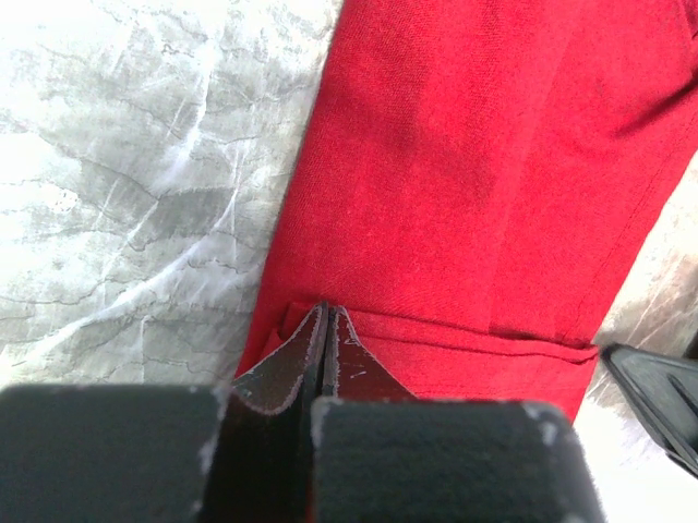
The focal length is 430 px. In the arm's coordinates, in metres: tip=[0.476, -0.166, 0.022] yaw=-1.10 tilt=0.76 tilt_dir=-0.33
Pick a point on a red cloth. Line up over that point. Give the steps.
Red cloth: pixel (497, 147)
Where the gripper would land: (322, 308)
Offset right in the image ≈ 0.068 m
Offset up in the image ≈ 0.054 m
Image right, in the arm's axes = (cos(yaw), sin(yaw)) = (cos(-1.10), sin(-1.10)) = (0.454, -0.891)
Image up, in the arm's axes = (-sin(yaw), cos(yaw)) = (0.891, 0.454)
Move = offset right × image right + offset up × image up = 0.068 × (0.454, -0.891) + 0.054 × (0.891, 0.454) = (0.079, -0.036) m
New position = tip + move = (0.476, -0.166) + (0.079, -0.036) = (0.555, -0.202) m
Length of the move = √(0.079² + (-0.036)²) = 0.087 m
Already lined up (within 0.02 m)? 0.087 ≥ 0.02, so no
